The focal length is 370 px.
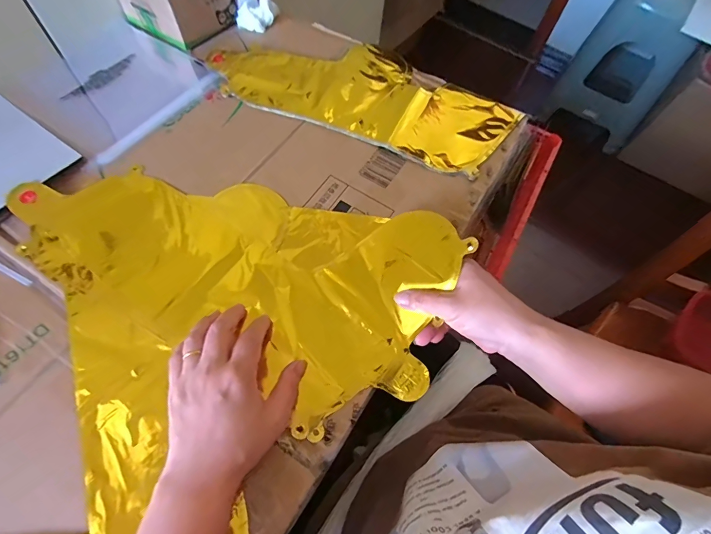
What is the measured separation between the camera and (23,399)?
318 mm

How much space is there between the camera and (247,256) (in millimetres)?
391

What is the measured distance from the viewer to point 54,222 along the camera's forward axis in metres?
0.392

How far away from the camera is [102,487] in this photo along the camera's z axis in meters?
0.291

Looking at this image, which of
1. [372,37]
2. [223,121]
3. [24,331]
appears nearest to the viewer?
[24,331]

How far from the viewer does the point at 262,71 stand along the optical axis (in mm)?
520

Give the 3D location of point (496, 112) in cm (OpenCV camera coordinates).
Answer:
(19.7, -21.4, 52.0)

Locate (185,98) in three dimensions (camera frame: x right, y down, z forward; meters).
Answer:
(-0.271, -0.269, 0.596)

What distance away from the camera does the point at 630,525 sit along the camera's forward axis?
0.613 feet

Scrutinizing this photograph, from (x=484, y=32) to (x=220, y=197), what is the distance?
205.2 cm

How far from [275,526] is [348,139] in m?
0.413

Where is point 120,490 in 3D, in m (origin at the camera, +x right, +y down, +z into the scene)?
(-0.183, 0.174, 0.291)

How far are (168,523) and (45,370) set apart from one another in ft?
0.626

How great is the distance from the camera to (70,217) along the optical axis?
1.302 feet

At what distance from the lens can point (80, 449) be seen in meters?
0.301

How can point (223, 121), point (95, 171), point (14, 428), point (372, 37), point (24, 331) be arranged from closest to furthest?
point (14, 428), point (24, 331), point (95, 171), point (223, 121), point (372, 37)

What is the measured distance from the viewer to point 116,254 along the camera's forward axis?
0.383 metres

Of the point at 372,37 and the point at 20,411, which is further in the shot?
the point at 372,37

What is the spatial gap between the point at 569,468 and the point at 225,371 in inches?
11.10

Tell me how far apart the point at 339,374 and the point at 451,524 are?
0.148 meters

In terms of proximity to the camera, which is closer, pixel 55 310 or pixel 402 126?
pixel 55 310

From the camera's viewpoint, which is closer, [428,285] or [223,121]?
[428,285]

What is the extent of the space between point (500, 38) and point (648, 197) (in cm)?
105.2
